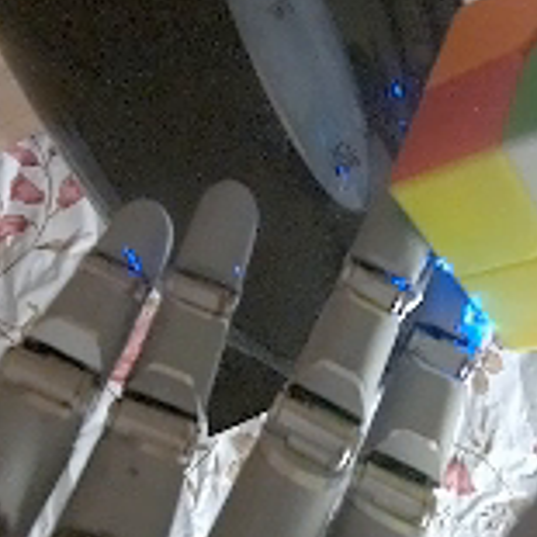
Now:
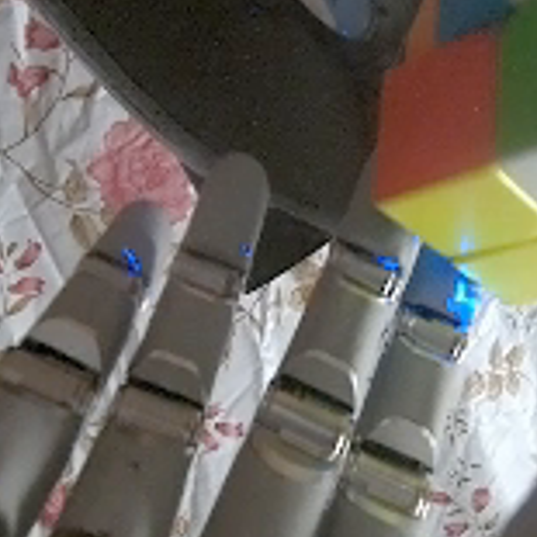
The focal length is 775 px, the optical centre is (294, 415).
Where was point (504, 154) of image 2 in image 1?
moved
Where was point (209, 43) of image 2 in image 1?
hidden
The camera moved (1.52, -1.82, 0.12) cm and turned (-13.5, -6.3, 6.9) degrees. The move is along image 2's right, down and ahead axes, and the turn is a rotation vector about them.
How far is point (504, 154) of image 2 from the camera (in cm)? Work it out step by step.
Same point in image 1: it moved, so can't triangulate
Depth ≈ 12.2 cm
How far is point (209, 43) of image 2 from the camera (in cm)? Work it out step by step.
Same point in image 1: hidden, so can't triangulate
Depth ≈ 21.7 cm
